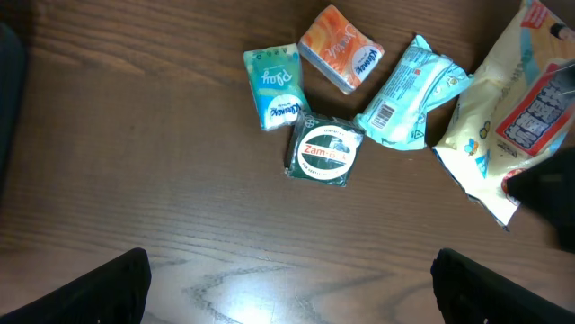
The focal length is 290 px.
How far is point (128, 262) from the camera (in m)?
0.087
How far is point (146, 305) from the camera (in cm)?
29.2
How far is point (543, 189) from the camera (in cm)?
20.7
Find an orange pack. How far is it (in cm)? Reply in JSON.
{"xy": [344, 54], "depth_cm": 28.3}
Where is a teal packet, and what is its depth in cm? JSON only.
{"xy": [428, 80], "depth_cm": 28.9}
